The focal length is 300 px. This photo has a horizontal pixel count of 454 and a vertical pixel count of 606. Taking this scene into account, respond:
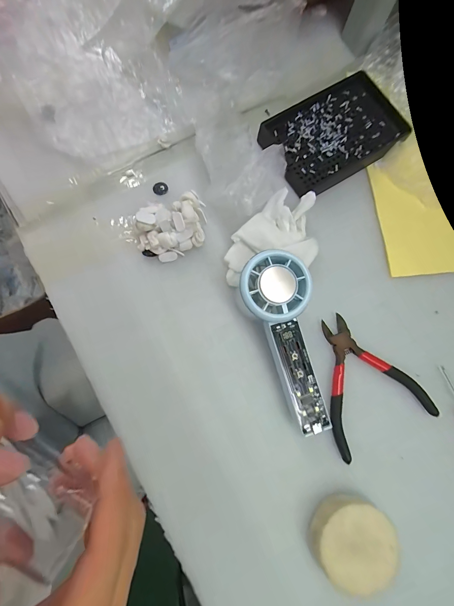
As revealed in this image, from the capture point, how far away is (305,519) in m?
0.25

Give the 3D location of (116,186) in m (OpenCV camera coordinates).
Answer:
(-0.115, -0.121, 0.312)

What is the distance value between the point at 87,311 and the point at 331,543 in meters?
0.28

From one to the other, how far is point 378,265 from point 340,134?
14.5 cm

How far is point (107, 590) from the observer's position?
0.13m

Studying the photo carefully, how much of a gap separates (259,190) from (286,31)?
20.1 cm

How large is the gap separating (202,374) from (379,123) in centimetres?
32.3

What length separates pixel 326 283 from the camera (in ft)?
0.99

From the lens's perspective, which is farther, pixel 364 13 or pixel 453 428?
pixel 364 13

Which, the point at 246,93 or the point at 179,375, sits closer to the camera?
the point at 179,375

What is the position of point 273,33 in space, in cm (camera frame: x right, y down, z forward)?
(4.7, -27.5, 30.7)

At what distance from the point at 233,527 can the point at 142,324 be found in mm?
195

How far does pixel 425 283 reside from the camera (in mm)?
305

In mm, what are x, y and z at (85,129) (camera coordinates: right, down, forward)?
(-143, -175, 302)

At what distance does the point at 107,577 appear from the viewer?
131 millimetres

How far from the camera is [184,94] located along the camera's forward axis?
1.049 feet

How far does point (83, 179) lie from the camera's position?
0.31 m

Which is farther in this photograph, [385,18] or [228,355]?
[385,18]

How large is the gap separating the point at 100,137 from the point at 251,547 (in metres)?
0.41

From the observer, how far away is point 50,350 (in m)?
0.37

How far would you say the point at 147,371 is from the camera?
282 mm
